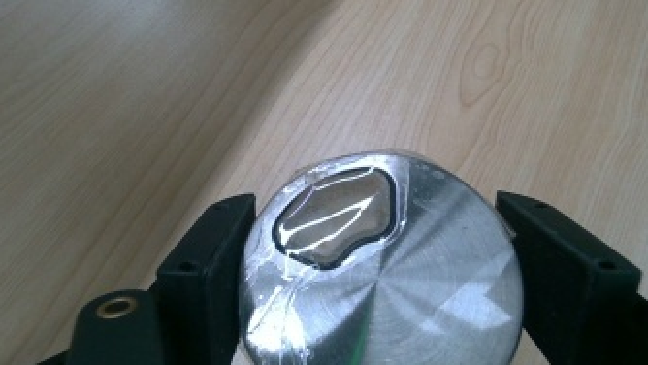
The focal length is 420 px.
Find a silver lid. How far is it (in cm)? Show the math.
Location: (383, 301)
Edge pixels: (239, 290), (520, 290)
Span in pixels = 520 - 239 = 281 px
Physical span ≈ 5.4 cm
Depth = focal length * physical span / span in pixels = 420 * 5.4 / 281 = 8.1 cm
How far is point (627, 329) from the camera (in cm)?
7.1
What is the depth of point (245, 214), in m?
0.09
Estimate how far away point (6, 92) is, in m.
0.39
